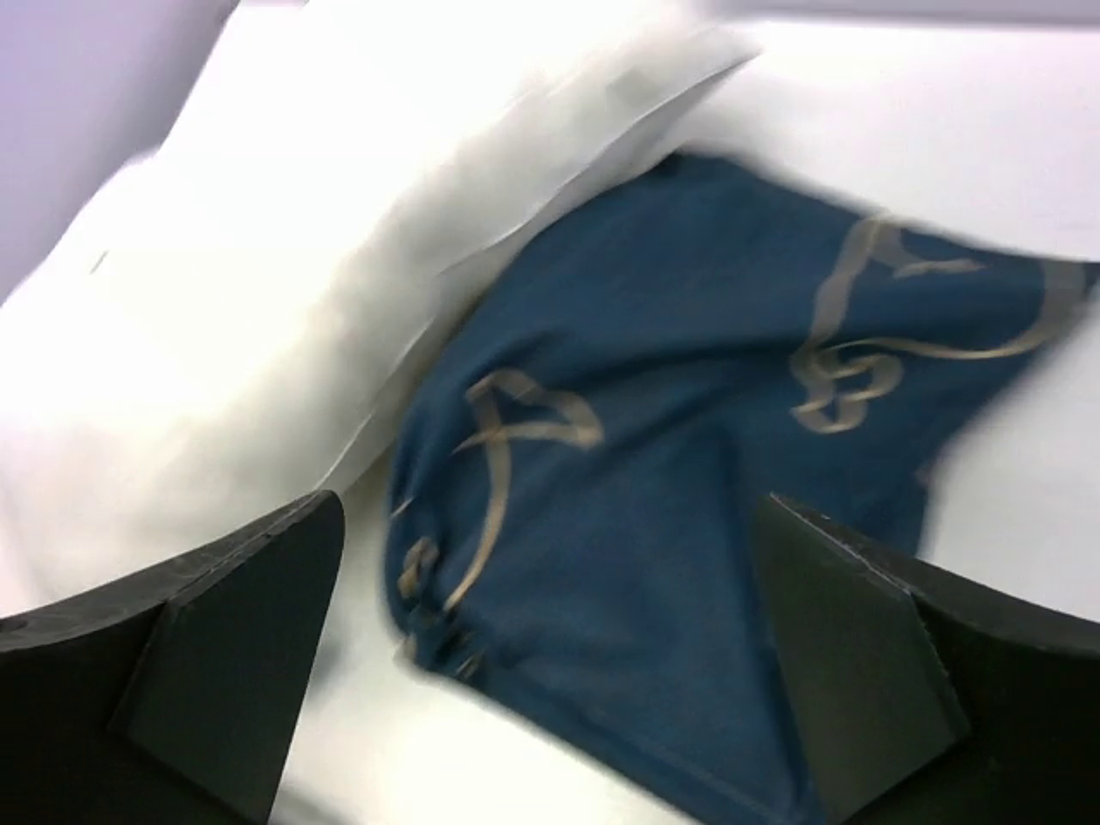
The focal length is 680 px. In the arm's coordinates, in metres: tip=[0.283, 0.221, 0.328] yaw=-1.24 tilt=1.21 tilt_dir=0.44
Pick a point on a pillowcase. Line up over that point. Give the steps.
Pillowcase: pixel (688, 516)
Spot straight below the gripper: (665, 586)
Gap right in the picture ~ 0.016 m
Gap up in the picture ~ 0.042 m
Picture right, in the arm's axes = (cos(yaw), sin(yaw)) = (cos(-1.24), sin(-1.24)) = (0.325, -0.946)
Picture up, in the arm's axes = (-sin(yaw), cos(yaw)) = (0.946, 0.325)
Move = gap right * picture right + gap up * picture up = 0.016 * (0.325, -0.946) + 0.042 * (0.946, 0.325) = (0.045, -0.001) m
New position = tip + move = (0.283, 0.221) + (0.045, -0.001) = (0.328, 0.220) m
Length of the move = sqrt(0.045**2 + (-0.001)**2) = 0.045 m
Lined up before the move (within 0.02 m)? 0.045 >= 0.02, so no
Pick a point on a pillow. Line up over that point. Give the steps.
Pillow: pixel (293, 293)
Spot straight below the gripper: (665, 586)
Gap right in the picture ~ -0.188 m
Gap up in the picture ~ 0.157 m
Picture right, in the arm's axes = (cos(yaw), sin(yaw)) = (cos(-1.24), sin(-1.24)) = (0.325, -0.946)
Picture up, in the arm's axes = (-sin(yaw), cos(yaw)) = (0.946, 0.325)
Move = gap right * picture right + gap up * picture up = -0.188 * (0.325, -0.946) + 0.157 * (0.946, 0.325) = (0.087, 0.229) m
New position = tip + move = (0.283, 0.221) + (0.087, 0.229) = (0.370, 0.450) m
Length of the move = sqrt(0.087**2 + 0.229**2) = 0.245 m
Lined up before the move (within 0.02 m)? 0.245 >= 0.02, so no
